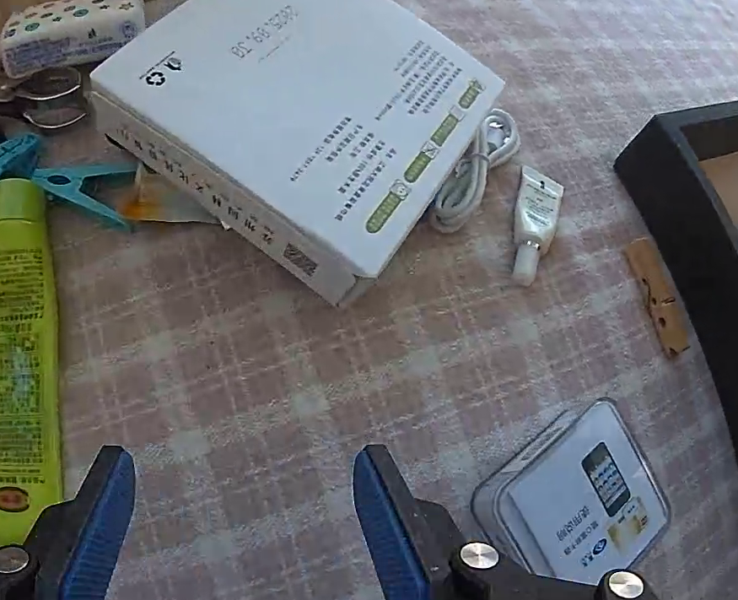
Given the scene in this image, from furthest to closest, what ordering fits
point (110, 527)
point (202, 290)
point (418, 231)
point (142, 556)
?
1. point (418, 231)
2. point (202, 290)
3. point (142, 556)
4. point (110, 527)

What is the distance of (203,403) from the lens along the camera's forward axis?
0.18 metres

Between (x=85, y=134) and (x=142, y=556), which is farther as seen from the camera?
(x=85, y=134)

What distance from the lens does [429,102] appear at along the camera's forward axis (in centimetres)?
18.5

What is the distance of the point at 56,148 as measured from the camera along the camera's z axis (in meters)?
0.20

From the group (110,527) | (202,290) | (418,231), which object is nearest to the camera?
(110,527)

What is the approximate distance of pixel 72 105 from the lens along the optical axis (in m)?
0.20

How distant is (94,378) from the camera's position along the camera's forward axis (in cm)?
17.4

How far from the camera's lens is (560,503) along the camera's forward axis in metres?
0.17

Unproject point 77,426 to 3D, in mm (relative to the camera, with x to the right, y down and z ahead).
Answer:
(-107, 48, 166)

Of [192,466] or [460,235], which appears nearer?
[192,466]

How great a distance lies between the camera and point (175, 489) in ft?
0.55

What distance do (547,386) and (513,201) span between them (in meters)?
0.09

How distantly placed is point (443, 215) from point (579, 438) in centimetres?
10.4

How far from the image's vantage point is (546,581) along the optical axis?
0.252 ft

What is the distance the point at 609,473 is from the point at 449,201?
0.416 ft

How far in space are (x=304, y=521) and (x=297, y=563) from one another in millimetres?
16

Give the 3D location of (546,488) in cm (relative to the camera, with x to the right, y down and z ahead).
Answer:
(6.7, 6.5, 17.1)

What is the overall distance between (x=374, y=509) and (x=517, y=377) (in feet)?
0.40

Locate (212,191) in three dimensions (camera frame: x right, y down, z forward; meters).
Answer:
(-0.050, -0.036, 0.163)

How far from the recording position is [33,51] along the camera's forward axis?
18.7 cm

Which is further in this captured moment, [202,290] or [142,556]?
[202,290]

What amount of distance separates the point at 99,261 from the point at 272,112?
0.10 meters
